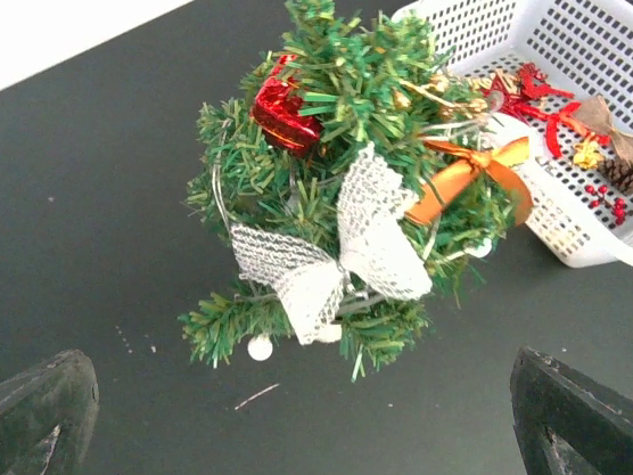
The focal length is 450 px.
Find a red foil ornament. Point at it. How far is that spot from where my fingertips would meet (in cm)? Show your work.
Where the fingertips would meet: pixel (306, 376), depth ≈ 9.6 cm
Red foil ornament: pixel (293, 132), depth ≈ 21.3 cm
Forward = object depth - fingertip depth = 21.3 - 9.6 = 11.7 cm
Right of the fingertips ≈ -0.5 cm
Down from the fingertips ≈ -7.5 cm
Total distance = √(forward² + right² + down²) = √(11.7² + (-0.5)² + (-7.5)²) = 13.9 cm
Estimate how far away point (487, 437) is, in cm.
37.4
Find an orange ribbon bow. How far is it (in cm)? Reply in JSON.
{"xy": [450, 181], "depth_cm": 19.6}
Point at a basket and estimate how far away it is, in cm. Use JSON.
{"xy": [535, 10], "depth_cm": 56.4}
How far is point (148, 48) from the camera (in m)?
0.583
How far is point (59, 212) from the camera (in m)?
0.463
